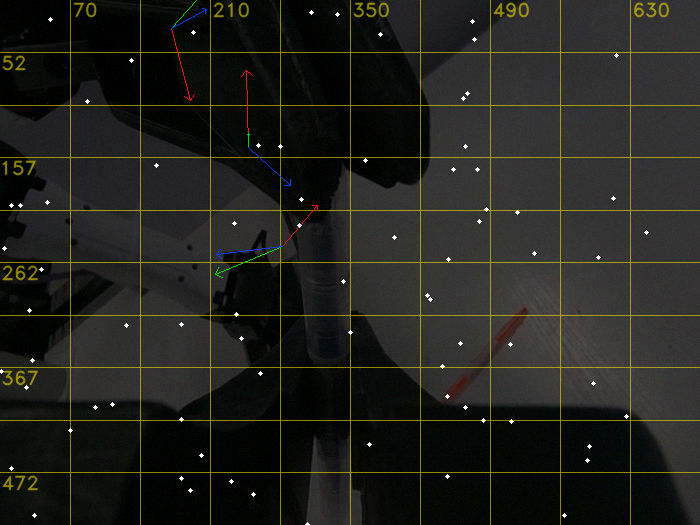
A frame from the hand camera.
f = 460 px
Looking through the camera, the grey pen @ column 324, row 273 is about 3.7 inches away.
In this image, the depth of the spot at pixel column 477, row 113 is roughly 24.3 inches.
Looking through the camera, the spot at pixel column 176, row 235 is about 32.6 inches away.
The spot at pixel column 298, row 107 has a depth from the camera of 2.6 inches.
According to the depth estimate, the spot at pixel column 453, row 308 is 20.2 inches from the camera.
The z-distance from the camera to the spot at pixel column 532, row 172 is 21.1 inches.
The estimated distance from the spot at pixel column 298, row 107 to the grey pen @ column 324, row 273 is 1.4 inches.
